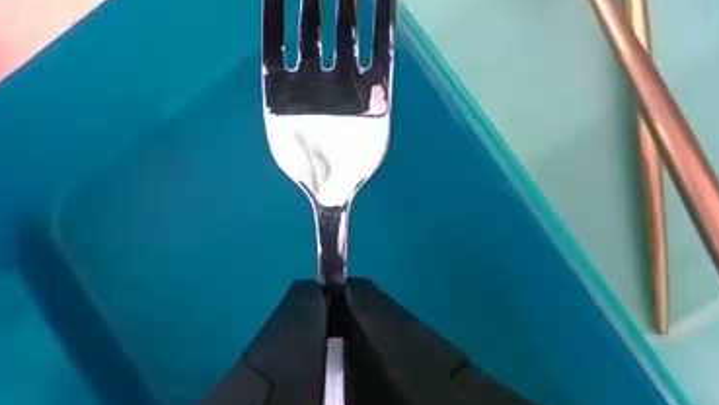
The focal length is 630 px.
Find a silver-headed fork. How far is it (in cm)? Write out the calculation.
Pixel: (326, 104)
Edges: (263, 60), (392, 65)
Size in the image = √((392 − 263)² + (65 − 60)²) = 129 px
True size ≈ 2.1 cm
Distance from the camera = focal length × true size / size in the image = 630 × 2.1 / 129 = 10.3 cm
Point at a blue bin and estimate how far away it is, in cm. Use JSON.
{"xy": [96, 236], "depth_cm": 20.8}
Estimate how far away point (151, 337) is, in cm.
20.7
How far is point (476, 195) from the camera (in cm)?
18.6
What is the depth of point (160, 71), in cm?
17.8
